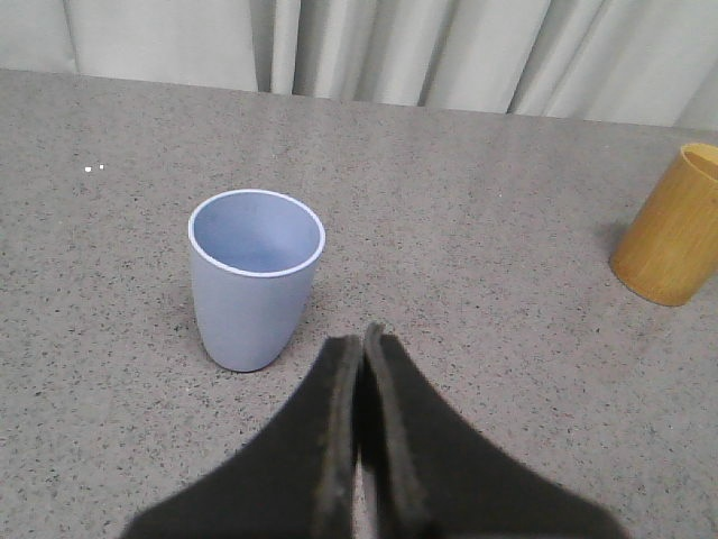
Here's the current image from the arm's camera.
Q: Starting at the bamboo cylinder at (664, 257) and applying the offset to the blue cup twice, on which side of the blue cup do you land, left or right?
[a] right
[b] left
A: [b] left
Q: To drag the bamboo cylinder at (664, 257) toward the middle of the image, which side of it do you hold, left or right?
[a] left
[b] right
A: [a] left
